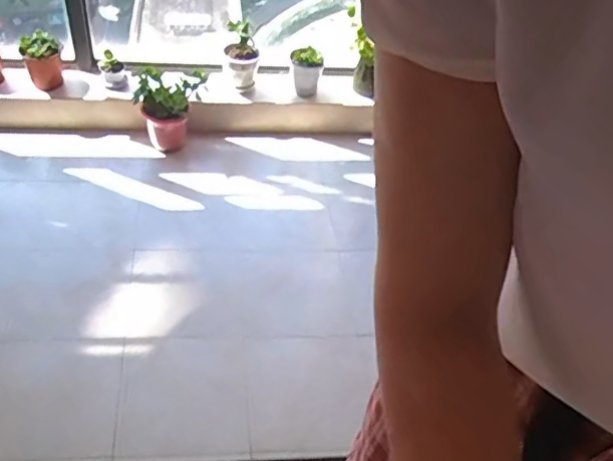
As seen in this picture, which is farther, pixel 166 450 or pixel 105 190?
pixel 105 190

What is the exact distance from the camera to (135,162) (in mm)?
1892

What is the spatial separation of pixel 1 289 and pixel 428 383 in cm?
138.6

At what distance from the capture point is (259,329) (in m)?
1.477

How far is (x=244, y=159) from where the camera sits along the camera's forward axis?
1941 millimetres

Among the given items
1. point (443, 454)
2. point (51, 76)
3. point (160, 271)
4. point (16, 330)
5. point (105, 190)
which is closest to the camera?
point (443, 454)

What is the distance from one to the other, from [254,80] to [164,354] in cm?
105.5

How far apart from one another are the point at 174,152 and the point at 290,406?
0.976 m

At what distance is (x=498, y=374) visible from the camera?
34.1 cm

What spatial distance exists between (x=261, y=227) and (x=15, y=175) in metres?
0.792

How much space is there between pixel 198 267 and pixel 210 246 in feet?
0.288

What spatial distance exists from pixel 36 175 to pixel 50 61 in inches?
18.71

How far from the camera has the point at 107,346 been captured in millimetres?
1375

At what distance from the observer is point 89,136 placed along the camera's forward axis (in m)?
1.892

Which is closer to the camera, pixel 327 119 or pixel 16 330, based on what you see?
pixel 16 330

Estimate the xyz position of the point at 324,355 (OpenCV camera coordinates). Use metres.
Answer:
(0.041, 0.307, 1.421)

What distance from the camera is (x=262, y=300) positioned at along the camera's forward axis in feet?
5.066

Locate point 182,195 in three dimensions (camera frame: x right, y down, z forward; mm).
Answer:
(-393, -110, 1767)

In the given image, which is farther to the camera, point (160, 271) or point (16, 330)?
point (160, 271)

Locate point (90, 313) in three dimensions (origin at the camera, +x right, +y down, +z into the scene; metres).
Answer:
(-0.557, 0.215, 1.428)

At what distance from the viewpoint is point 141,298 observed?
1469mm

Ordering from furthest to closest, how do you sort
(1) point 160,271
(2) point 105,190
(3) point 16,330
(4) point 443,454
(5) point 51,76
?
1. (5) point 51,76
2. (2) point 105,190
3. (1) point 160,271
4. (3) point 16,330
5. (4) point 443,454

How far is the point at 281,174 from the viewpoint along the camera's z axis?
1.890 metres
